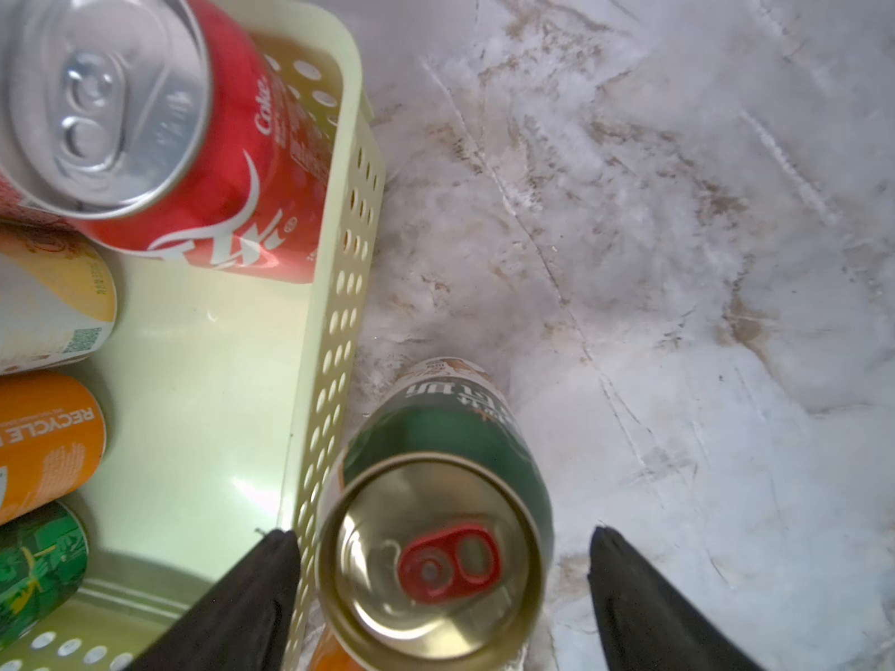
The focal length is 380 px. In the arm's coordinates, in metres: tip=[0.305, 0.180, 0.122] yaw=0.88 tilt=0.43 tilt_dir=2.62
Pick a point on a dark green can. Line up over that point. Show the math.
Dark green can: pixel (432, 493)
Where the gripper would land: (446, 549)
Gap right in the image ≈ -0.003 m
Gap up in the image ≈ 0.016 m
Image right, in the arm's axes = (cos(yaw), sin(yaw)) = (cos(0.88), sin(0.88)) = (0.637, 0.771)
Image up, in the arm's axes = (-sin(yaw), cos(yaw)) = (-0.771, 0.637)
Move = gap right · image right + gap up · image up = -0.003 · (0.637, 0.771) + 0.016 · (-0.771, 0.637) = (-0.014, 0.008) m
New position = tip + move = (0.305, 0.180) + (-0.014, 0.008) = (0.291, 0.188) m
Length of the move = √((-0.014)² + 0.008²) = 0.016 m
Lined up already (within 0.02 m)? 0.016 < 0.02, so yes
